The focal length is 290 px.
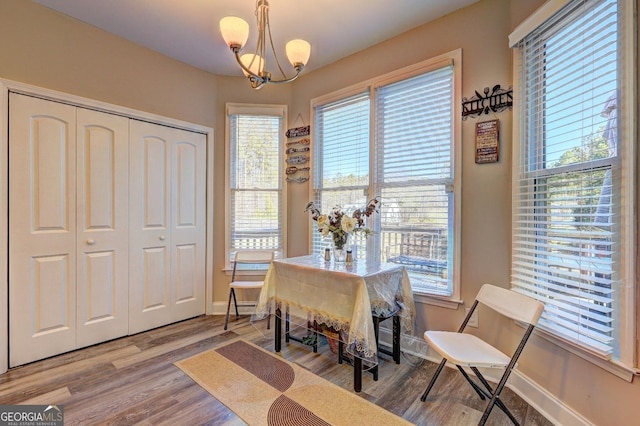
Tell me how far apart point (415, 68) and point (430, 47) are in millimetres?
198

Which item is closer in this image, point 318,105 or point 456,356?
point 456,356

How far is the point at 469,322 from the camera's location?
2.30 metres

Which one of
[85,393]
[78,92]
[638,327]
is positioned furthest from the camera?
[78,92]

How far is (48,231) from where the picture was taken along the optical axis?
2.38 metres

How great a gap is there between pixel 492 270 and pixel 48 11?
402cm

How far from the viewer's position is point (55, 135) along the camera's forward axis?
94.4 inches

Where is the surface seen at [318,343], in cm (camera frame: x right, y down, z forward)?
(-1, 121, 272)

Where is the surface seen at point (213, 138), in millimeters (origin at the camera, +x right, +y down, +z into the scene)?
(-1252, -876, 3467)

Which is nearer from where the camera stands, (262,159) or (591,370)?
(591,370)

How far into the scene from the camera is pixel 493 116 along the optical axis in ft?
7.21

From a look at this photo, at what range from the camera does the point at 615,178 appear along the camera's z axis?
1438 mm

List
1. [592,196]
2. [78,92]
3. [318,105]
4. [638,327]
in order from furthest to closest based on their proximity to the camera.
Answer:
[318,105], [78,92], [592,196], [638,327]

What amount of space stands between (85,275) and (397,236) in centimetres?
278

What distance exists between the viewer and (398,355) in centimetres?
240

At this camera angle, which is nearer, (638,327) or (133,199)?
(638,327)

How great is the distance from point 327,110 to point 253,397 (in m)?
2.74

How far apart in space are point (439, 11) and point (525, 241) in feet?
6.27

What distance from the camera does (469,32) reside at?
231 centimetres

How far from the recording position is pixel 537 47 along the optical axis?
76.2 inches

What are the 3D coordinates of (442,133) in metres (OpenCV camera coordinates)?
(1.01, -0.66, 2.44)

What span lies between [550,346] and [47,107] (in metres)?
3.99

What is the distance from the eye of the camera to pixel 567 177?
1.75 meters
